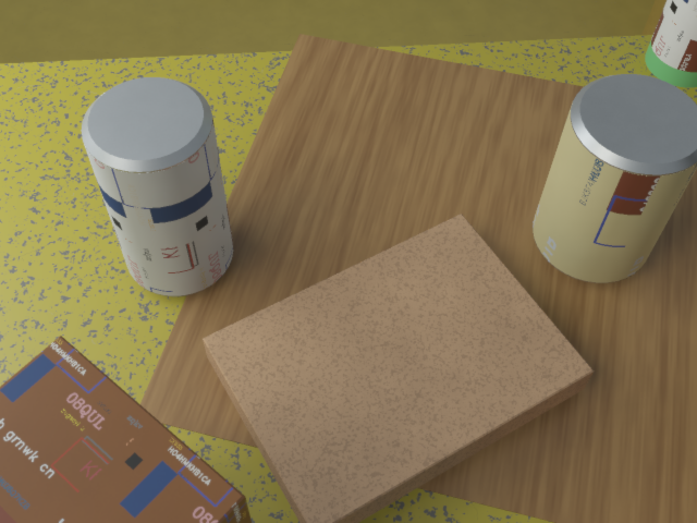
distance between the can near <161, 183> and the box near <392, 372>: 15.8 cm.
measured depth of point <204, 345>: 48.7 cm.
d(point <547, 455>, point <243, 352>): 17.4 cm.
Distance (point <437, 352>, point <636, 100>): 17.4 cm.
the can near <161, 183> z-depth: 41.6 cm.
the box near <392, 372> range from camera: 45.3 cm.
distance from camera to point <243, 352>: 45.8 cm.
